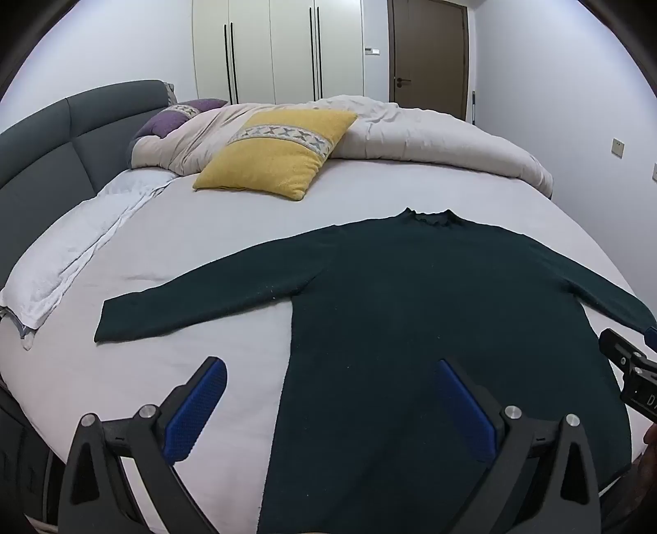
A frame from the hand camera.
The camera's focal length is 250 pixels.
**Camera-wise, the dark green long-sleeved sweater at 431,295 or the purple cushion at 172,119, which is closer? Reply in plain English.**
Closer: the dark green long-sleeved sweater

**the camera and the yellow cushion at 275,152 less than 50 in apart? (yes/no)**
yes

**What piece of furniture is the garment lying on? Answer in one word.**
Bed

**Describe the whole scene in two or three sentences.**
A dark green long-sleeved top is spread out on a bed with a pale sheet, with black grippers with blue pads reaching in from the edges. Behind it are a yellow cushion, a purple cushion and a bunched-up beige duvet, with a grey headboard on the left. Pale wardrobe doors and a closed brown door are in the background.

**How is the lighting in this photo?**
Bright and fairly even

